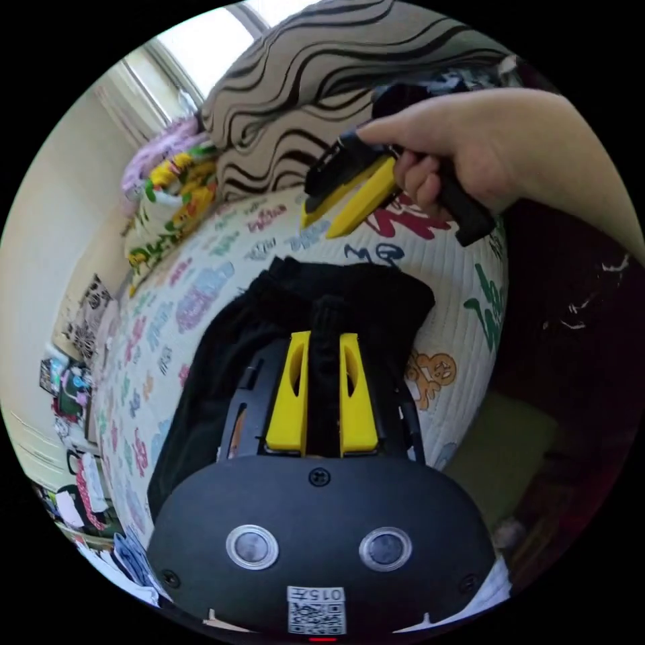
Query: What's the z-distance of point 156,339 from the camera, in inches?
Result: 17
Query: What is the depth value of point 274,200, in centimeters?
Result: 51
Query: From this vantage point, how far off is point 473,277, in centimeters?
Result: 21
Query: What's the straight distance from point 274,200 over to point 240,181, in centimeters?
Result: 24
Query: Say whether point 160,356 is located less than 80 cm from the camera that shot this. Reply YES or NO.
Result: YES
